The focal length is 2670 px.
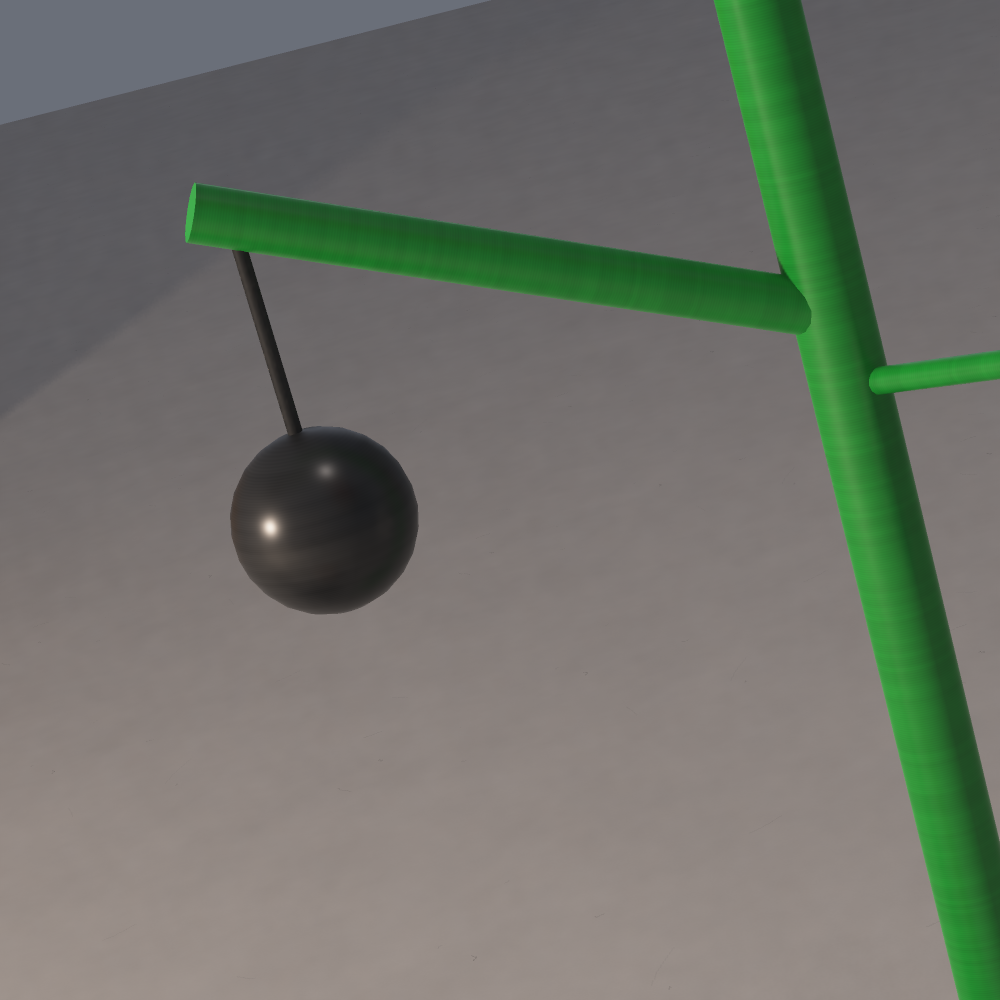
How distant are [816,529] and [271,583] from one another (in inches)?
37.80

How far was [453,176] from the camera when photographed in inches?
120.80

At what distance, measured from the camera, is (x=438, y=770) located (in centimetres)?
133.1

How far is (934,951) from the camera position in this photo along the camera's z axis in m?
1.02

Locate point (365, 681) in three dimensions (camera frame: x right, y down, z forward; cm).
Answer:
(-7.5, 10.1, 148.8)

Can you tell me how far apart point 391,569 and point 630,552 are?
0.99m

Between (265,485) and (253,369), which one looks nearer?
(265,485)

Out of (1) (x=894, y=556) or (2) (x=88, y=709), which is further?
(2) (x=88, y=709)

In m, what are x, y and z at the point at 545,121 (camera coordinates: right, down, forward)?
(0.056, -0.464, 3.279)

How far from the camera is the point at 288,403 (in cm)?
60.0

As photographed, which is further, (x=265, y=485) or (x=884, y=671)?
(x=884, y=671)

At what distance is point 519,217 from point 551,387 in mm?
731

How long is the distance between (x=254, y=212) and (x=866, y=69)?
8.203ft

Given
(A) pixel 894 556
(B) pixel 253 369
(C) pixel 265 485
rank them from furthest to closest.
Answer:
(B) pixel 253 369 > (A) pixel 894 556 > (C) pixel 265 485

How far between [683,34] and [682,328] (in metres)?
1.71

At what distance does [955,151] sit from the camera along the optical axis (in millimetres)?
2439

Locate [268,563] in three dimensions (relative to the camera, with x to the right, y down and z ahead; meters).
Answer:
(-0.051, 0.014, 0.593)

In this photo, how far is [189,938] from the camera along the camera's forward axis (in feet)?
3.99

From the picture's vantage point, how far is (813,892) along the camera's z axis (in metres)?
1.09

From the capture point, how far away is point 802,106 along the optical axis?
60.2 centimetres

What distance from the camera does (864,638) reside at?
1346 mm

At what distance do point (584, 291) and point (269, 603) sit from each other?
109.1cm

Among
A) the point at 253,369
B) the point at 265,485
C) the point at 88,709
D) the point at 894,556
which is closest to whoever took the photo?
the point at 265,485
